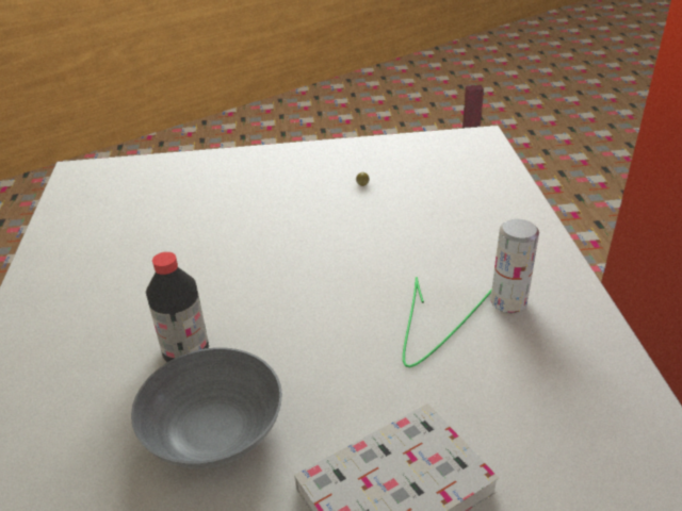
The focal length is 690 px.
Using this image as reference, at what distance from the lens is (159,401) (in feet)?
2.780

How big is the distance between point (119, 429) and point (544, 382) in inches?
21.17

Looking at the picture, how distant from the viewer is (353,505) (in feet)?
2.366

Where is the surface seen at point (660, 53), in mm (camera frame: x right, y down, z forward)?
(656, -415, 1410)

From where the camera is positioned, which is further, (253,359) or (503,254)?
(503,254)

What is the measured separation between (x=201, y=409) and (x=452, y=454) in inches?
12.40

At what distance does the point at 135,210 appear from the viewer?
4.087 feet

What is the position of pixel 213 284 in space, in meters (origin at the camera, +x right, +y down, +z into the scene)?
(-0.198, 0.046, 1.066)

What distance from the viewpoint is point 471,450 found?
30.34 inches

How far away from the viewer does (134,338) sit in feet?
3.201

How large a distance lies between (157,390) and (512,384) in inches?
17.67

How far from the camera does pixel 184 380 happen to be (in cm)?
87.4

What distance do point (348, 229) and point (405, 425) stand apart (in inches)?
17.65

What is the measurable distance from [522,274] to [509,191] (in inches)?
13.70

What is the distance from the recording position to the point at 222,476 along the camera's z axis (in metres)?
0.786

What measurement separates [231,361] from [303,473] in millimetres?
191

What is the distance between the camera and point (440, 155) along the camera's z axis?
136.7 centimetres

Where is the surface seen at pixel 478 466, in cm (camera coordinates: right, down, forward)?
(15.2, 23.2, 75.3)

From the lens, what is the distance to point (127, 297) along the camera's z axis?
1.048 m

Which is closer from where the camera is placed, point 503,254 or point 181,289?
point 181,289
